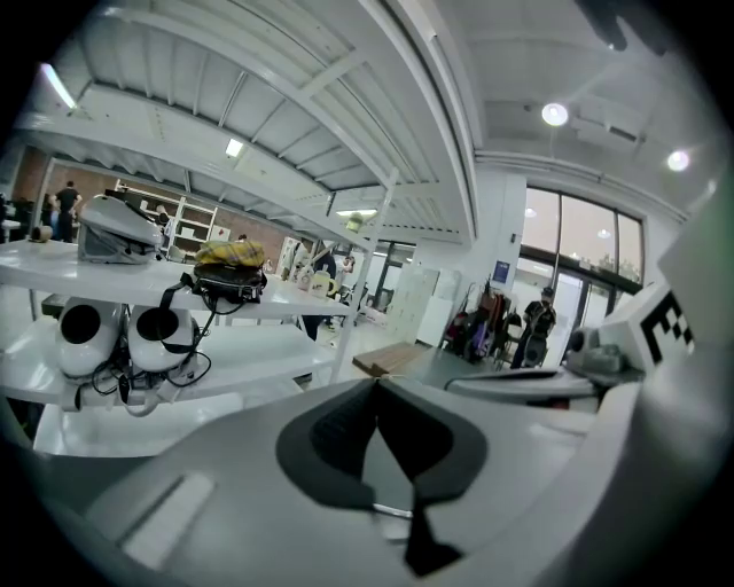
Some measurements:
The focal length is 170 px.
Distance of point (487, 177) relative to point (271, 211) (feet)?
About 17ft apart.
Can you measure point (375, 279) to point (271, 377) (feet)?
About 15ft apart.
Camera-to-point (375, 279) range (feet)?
The depth is 17ft.
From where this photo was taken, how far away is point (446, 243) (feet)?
13ft, roughly.
